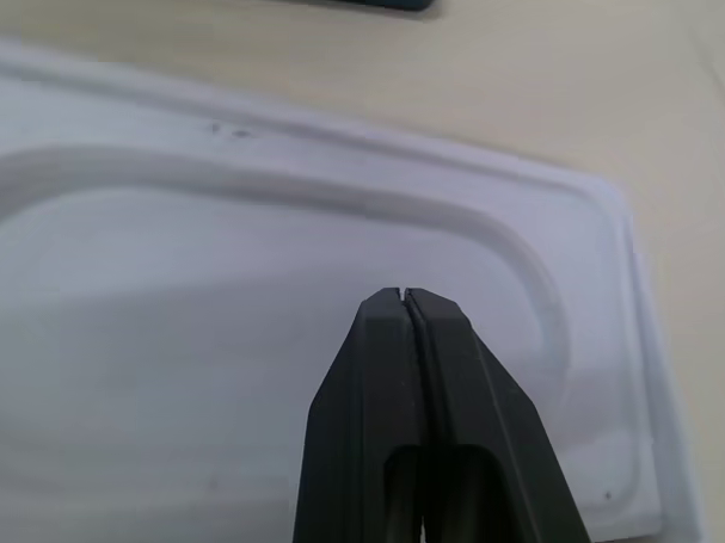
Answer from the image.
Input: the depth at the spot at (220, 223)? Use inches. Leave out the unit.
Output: 3.9
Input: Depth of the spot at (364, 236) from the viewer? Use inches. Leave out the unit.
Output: 4.3
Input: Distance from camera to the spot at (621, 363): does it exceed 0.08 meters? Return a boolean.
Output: true
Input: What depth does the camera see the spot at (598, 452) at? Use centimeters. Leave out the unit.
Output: 10.6
